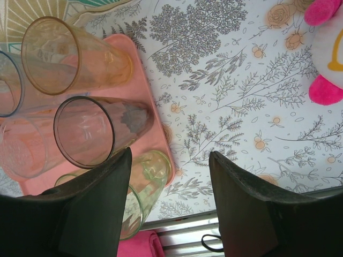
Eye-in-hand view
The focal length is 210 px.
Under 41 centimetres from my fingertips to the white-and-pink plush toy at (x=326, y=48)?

Yes.

